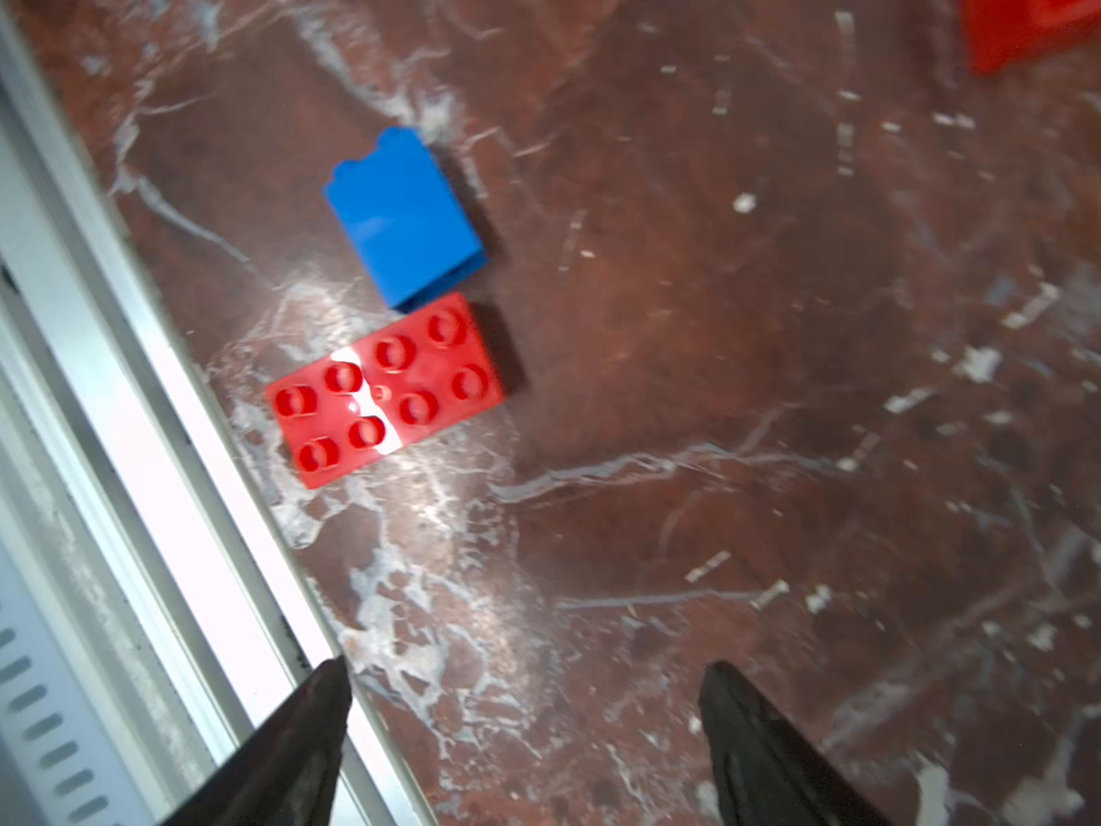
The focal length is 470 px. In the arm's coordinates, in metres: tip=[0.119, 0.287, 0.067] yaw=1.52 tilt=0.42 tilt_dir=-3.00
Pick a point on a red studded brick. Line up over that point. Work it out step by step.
Red studded brick: pixel (387, 389)
Where the gripper would land: (530, 568)
Gap right in the image ≈ -0.040 m
Gap up in the image ≈ 0.055 m
Image right, in the arm's axes = (cos(yaw), sin(yaw)) = (cos(1.52), sin(1.52)) = (0.051, 0.999)
Image up, in the arm's axes = (-sin(yaw), cos(yaw)) = (-0.999, 0.051)
Move = gap right × image right + gap up × image up = -0.040 × (0.051, 0.999) + 0.055 × (-0.999, 0.051) = (-0.057, -0.037) m
Goal = tip + move = (0.119, 0.287) + (-0.057, -0.037) = (0.062, 0.250) m
Length of the move = √((-0.057)² + (-0.037)²) = 0.068 m
Lined up before moving (within 0.02 m)? 0.068 ≥ 0.02, so no
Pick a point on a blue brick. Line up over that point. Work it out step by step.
Blue brick: pixel (404, 214)
Where the gripper would land: (530, 568)
Gap right in the image ≈ -0.035 m
Gap up in the image ≈ 0.102 m
Image right, in the arm's axes = (cos(yaw), sin(yaw)) = (cos(1.52), sin(1.52)) = (0.051, 0.999)
Image up, in the arm's axes = (-sin(yaw), cos(yaw)) = (-0.999, 0.051)
Move = gap right × image right + gap up × image up = -0.035 × (0.051, 0.999) + 0.102 × (-0.999, 0.051) = (-0.104, -0.030) m
Goal = tip + move = (0.119, 0.287) + (-0.104, -0.030) = (0.015, 0.257) m
Length of the move = √((-0.104)² + (-0.030)²) = 0.108 m
Lined up before moving (within 0.02 m)? 0.108 ≥ 0.02, so no
